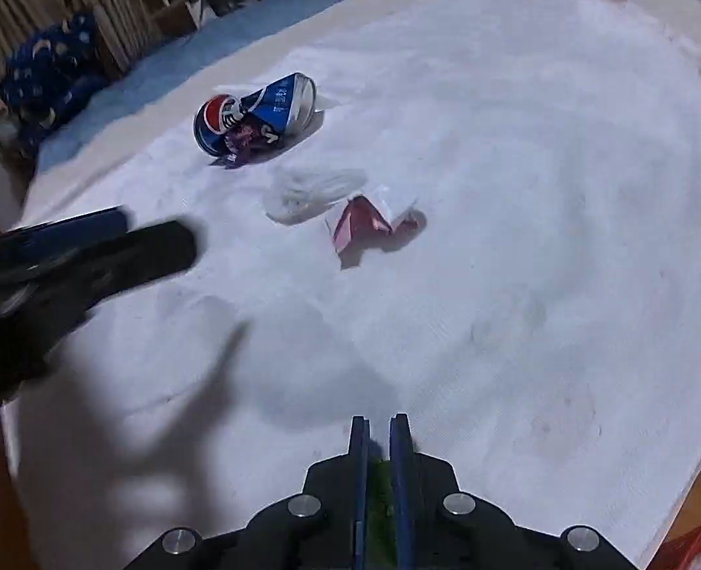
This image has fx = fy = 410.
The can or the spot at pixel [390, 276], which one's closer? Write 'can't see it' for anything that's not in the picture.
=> the spot at pixel [390, 276]
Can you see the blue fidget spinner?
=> no
